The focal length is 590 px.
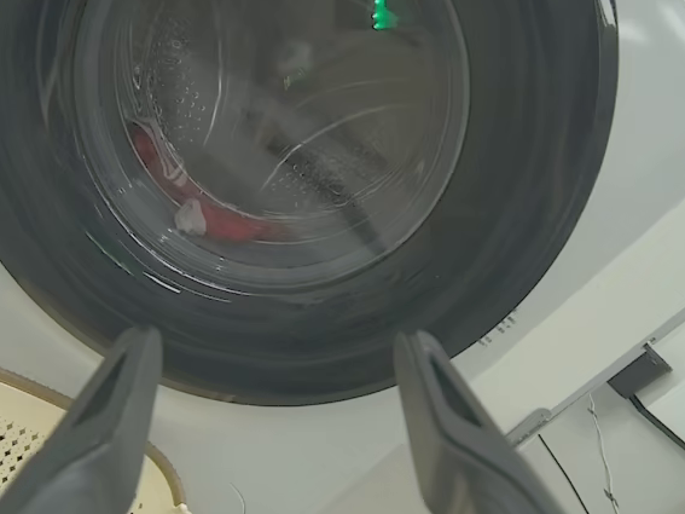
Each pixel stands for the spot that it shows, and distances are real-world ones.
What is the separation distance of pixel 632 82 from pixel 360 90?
0.20m

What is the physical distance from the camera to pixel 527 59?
422mm

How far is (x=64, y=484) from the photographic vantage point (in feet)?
0.22

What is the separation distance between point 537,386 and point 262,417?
34.85 inches

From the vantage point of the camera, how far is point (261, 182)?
0.54 meters

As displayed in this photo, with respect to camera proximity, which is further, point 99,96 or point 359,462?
point 359,462

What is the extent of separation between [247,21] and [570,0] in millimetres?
234

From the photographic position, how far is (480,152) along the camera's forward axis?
0.46 m

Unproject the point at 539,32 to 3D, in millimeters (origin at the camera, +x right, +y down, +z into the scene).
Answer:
(128, -146, 410)

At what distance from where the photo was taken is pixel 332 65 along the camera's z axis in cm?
48.1

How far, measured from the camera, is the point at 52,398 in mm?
509

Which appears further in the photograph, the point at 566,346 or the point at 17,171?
the point at 566,346

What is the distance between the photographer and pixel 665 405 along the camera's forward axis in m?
3.51

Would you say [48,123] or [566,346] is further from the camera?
[566,346]

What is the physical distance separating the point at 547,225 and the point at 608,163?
7.1cm

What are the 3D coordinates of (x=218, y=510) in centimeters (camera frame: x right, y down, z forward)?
(-13.4, 27.5, 61.2)

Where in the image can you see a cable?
(610, 496)

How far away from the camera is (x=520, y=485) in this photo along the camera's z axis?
72 mm
